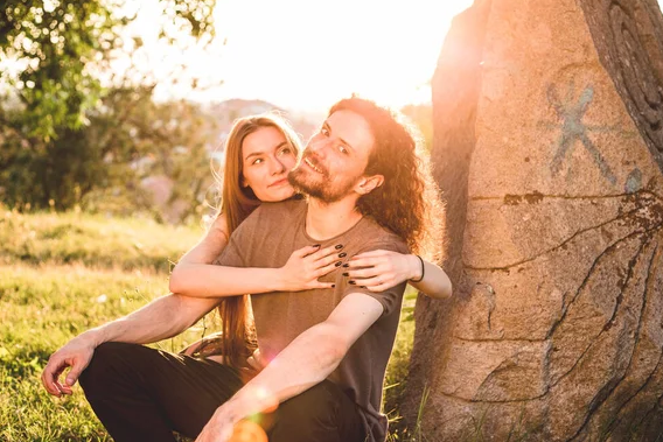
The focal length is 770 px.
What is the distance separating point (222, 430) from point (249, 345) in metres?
1.29

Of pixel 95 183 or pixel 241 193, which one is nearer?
pixel 241 193

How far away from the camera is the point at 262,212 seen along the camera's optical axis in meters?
3.95

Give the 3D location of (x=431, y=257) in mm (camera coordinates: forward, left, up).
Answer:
(3857, -497, -180)

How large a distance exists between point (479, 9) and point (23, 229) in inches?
338

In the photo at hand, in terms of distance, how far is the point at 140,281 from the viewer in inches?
298

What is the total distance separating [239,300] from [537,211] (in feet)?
5.22

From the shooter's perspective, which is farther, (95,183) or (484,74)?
(95,183)

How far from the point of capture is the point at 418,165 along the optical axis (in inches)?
145

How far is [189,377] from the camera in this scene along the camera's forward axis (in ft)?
11.4

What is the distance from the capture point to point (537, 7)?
13.0 ft

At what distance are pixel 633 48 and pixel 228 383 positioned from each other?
2.89 meters

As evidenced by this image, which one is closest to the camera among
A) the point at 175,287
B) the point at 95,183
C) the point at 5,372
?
the point at 175,287

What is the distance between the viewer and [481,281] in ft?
13.1

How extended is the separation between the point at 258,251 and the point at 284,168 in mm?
517

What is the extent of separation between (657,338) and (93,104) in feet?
24.0

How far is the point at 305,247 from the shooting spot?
343 centimetres

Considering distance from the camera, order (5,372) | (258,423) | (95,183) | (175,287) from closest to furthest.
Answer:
(258,423) → (175,287) → (5,372) → (95,183)

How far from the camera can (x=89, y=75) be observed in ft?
31.2

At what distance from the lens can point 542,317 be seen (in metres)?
3.86

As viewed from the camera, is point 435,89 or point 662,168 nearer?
point 662,168

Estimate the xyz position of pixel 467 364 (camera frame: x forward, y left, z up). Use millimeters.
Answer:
(3968, -696, -735)

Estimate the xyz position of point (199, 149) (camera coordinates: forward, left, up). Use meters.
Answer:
(24.31, 4.17, 2.24)
